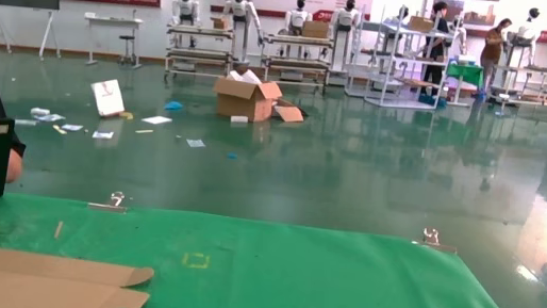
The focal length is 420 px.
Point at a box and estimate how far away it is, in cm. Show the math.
Pixel: (238, 98)
Edge pixels: (217, 97), (272, 102)
Size in the image = sqrt((272 - 217)**2 + (102 - 97)**2) = 55 px
Real size ~ 59.0 cm
Depth = focal length * real size / size in the image = 420 * 59.0 / 55 = 450.5 cm
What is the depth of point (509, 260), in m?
2.25
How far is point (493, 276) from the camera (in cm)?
209.0
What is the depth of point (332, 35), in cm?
589.1
